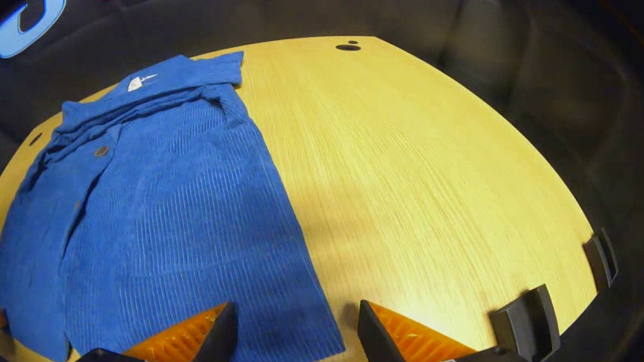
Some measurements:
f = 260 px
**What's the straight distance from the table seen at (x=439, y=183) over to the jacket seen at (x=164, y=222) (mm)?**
Around 235 millimeters, point to point.

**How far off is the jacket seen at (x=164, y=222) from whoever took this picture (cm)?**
About 16.8 centimeters from the camera.

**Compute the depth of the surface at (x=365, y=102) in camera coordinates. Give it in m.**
Maybe 0.308 meters.

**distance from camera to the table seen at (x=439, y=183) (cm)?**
Depth: 21.1 centimeters.

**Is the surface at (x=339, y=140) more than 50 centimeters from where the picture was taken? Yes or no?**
no

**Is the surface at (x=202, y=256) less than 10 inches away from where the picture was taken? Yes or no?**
yes

